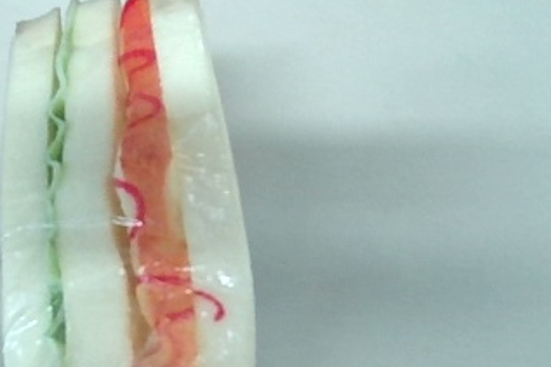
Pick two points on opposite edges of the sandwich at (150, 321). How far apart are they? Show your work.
Actual span ≈ 5.3 cm
Opposite edges: (2, 327), (254, 317)
Apparent span = √((254 − 2)² + (327 − 317)²) = 252 px
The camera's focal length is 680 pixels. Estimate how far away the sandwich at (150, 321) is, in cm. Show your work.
Distance from the camera = focal length × actual span / apparent span = 680 × 5.3 / 252 = 14.3 cm
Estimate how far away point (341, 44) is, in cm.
26.1
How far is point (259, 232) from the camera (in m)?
0.29
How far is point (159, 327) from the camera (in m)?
0.14
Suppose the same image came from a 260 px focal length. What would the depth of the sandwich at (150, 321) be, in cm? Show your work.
Distance from the camera = focal length × actual span / apparent span = 260 × 5.3 / 252 = 5.5 cm
